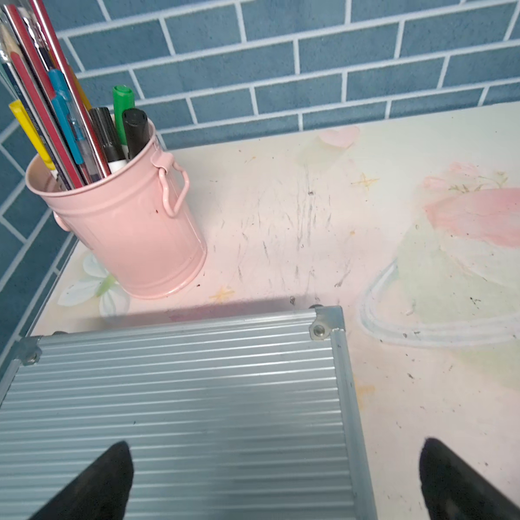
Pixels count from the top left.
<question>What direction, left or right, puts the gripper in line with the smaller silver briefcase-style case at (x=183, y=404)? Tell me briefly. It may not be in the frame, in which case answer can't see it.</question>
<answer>Left.</answer>
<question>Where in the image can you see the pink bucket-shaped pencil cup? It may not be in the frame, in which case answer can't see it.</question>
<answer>(x=139, y=235)</answer>
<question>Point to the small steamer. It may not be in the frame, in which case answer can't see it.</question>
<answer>can't see it</answer>
